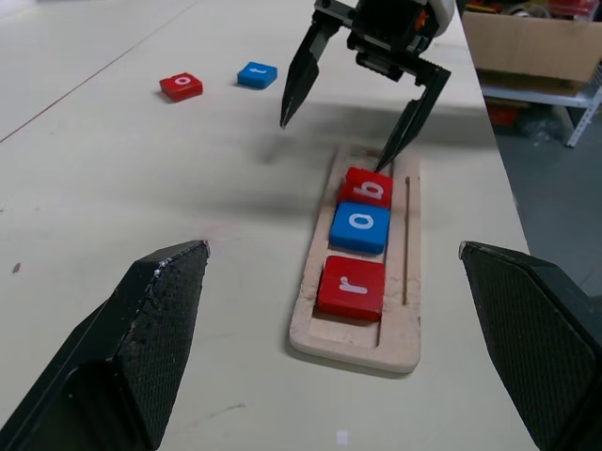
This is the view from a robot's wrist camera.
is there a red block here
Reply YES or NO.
YES.
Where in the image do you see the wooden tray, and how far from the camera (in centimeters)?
(404, 324), 19.1 centimetres
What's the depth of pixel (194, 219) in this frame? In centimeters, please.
24.9 centimetres.
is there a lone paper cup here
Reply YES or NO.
NO.
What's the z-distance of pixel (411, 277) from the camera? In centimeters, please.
21.2 centimetres.
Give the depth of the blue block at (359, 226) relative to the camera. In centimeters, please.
22.8 centimetres.
